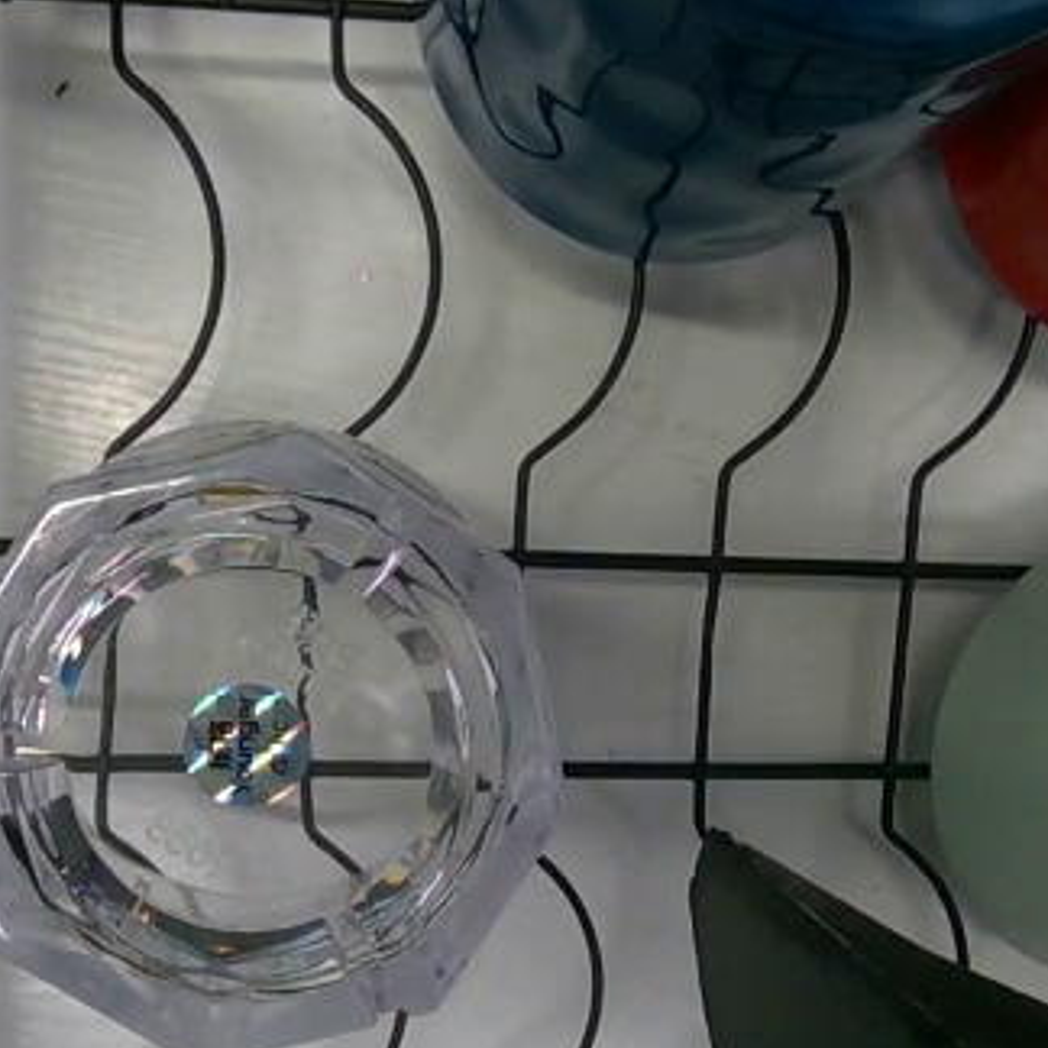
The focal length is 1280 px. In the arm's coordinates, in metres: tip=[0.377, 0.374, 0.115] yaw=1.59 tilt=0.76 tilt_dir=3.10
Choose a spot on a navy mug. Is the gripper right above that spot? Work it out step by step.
Navy mug: at (684, 98)
Where the gripper would land: (329, 871)
Offset right in the image ≈ 0.045 m
Offset up in the image ≈ 0.094 m
Image right, in the arm's axes = (cos(yaw), sin(yaw)) = (cos(1.59), sin(1.59)) = (-0.019, 1.000)
Image up, in the arm's axes = (-sin(yaw), cos(yaw)) = (-1.000, -0.019)
Move = offset right × image right + offset up × image up = 0.045 × (-0.019, 1.000) + 0.094 × (-1.000, -0.019) = (-0.095, 0.043) m
New position = tip + move = (0.377, 0.374) + (-0.095, 0.043) = (0.282, 0.417) m
Length of the move = √((-0.095)² + 0.043²) = 0.104 m
Lined up (within 0.02 m)? 0.104 ≥ 0.02, so no
